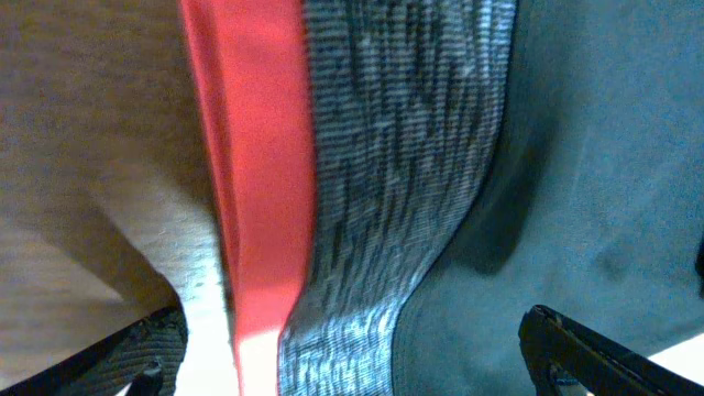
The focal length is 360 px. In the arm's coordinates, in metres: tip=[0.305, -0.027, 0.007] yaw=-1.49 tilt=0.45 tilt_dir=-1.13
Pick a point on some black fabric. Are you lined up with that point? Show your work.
Black fabric: pixel (578, 238)
Going straight down, the gripper lands at: (326, 288)
Offset right in the image ≈ 0.118 m
Offset up in the image ≈ -0.003 m
Image right, in the arm's axes = (cos(yaw), sin(yaw)) = (cos(-1.49), sin(-1.49)) = (0.081, -0.997)
Image up, in the arm's axes = (-sin(yaw), cos(yaw)) = (0.997, 0.081)
Move = offset right * image right + offset up * image up = 0.118 * (0.081, -0.997) + (-0.003) * (0.997, 0.081) = (0.007, -0.118) m
Goal = tip + move = (0.305, -0.027) + (0.007, -0.118) = (0.312, -0.145) m
Length of the move = sqrt(0.007^2 + (-0.118)^2) = 0.118 m
Lined up (within 0.02 m)? 0.118 >= 0.02, so no
